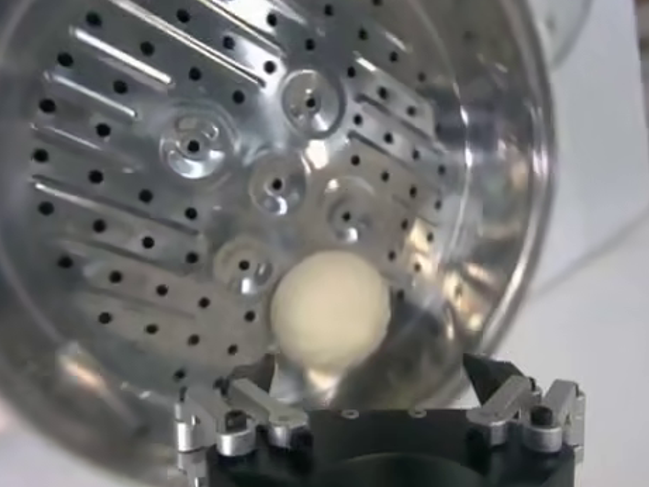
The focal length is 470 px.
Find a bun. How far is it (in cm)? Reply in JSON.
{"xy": [331, 306], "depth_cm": 27.8}
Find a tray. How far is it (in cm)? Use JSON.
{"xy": [180, 206], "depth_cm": 25.2}
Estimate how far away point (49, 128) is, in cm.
21.6
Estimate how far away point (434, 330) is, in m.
0.325
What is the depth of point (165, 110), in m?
0.238
